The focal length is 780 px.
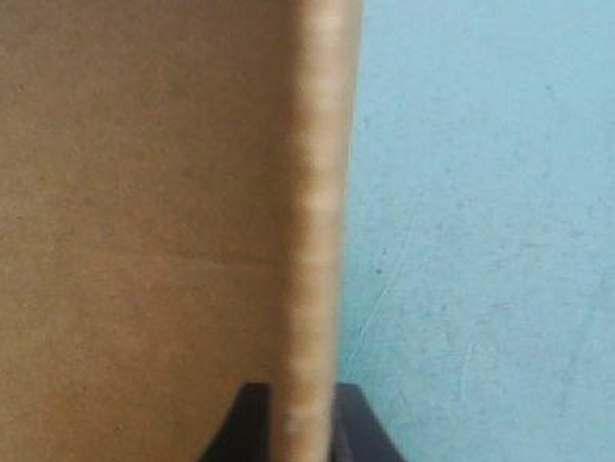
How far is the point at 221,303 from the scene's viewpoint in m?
0.169

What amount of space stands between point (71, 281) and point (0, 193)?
0.081 ft

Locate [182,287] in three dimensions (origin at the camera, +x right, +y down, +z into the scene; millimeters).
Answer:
(-27, 12, 169)

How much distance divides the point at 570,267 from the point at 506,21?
0.399 feet

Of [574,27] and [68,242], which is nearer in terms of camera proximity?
[68,242]

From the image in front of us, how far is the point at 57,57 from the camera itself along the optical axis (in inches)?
6.34

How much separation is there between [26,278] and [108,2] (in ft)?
0.208

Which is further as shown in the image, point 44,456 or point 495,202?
point 495,202

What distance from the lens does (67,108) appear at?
0.535 ft

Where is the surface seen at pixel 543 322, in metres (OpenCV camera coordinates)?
(0.101, 0.039, 0.336)

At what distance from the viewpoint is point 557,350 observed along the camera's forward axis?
332 mm

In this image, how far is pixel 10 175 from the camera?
0.169m

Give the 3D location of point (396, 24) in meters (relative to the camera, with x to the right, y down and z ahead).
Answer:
(0.043, -0.099, 0.376)

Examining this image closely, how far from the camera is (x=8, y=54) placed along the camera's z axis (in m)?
0.163

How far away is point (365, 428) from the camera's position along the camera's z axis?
0.334 ft

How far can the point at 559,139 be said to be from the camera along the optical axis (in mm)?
358

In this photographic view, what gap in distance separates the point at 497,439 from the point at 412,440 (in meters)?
0.035

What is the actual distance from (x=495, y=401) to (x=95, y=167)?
0.221 m

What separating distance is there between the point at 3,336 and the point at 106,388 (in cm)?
2.6

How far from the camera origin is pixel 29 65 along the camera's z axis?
0.163 meters

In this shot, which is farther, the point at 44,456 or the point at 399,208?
the point at 399,208
